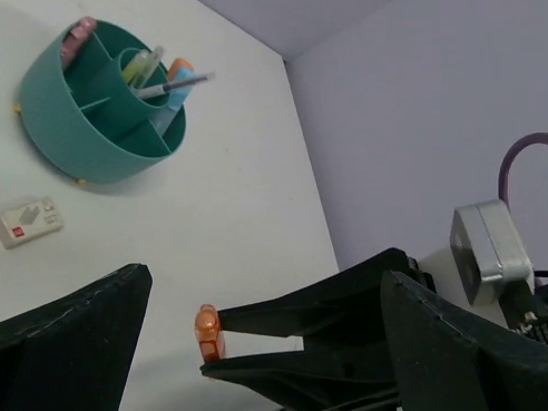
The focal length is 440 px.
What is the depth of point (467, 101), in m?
0.824
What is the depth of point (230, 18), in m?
0.849
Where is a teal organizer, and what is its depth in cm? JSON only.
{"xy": [68, 98], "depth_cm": 36.7}
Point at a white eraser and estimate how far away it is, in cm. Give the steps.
Position in the image: (20, 224)
Opposite edges: (21, 206), (33, 239)
Size in the image = sqrt((33 - 21)^2 + (239 - 206)^2) = 35 px
Actual size: about 3.1 cm
Depth = focal length * actual size / size in the image = 440 * 3.1 / 35 = 39.0 cm
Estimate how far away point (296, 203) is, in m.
0.845
